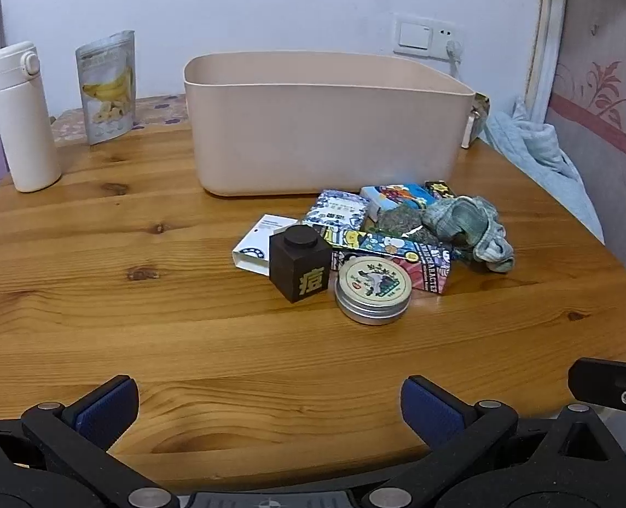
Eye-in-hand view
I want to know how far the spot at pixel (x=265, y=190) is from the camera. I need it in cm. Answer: 39 centimetres
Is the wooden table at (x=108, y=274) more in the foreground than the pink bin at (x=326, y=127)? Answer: Yep
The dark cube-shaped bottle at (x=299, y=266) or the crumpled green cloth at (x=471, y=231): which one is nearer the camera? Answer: The dark cube-shaped bottle
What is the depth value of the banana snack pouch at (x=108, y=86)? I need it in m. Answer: 0.50 metres
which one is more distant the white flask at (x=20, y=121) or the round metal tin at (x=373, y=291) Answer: The white flask
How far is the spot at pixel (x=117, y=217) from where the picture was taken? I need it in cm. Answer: 36 centimetres
